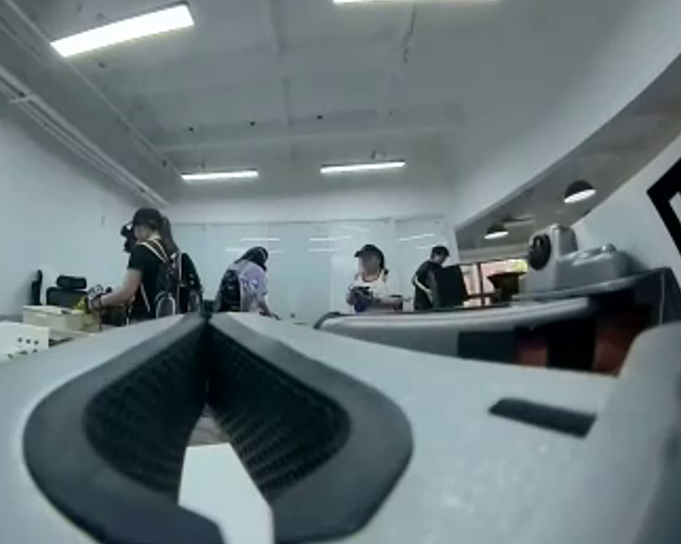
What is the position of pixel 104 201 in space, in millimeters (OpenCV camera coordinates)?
(-3378, -861, 3734)

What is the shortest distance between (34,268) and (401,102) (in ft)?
17.565

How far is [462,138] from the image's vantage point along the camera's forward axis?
5.076m

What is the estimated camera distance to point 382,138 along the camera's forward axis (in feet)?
17.629

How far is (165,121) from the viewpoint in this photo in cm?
381.5

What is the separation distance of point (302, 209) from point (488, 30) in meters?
3.697

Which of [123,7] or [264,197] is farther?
[264,197]

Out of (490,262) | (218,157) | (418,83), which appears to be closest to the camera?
(418,83)

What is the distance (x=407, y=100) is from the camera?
4378 millimetres

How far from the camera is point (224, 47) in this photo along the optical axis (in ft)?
8.622

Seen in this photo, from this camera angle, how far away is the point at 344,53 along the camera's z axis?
3.159 meters

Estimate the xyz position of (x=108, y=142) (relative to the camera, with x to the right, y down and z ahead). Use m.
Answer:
(-3.174, -1.694, 3.388)

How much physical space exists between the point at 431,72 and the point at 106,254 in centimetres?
529.0

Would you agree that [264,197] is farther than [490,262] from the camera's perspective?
No

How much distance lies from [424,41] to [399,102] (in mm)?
1264

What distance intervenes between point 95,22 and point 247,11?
1.568 meters

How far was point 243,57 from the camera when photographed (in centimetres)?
286.1

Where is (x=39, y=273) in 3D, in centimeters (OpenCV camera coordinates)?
(-325.9, 28.0, 261.4)

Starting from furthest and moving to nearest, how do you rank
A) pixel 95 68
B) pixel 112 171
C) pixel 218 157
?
pixel 218 157 > pixel 112 171 > pixel 95 68

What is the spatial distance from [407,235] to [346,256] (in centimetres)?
110.2

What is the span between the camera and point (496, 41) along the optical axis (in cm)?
329.0

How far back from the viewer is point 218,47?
8.539ft

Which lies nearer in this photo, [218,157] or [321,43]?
[321,43]
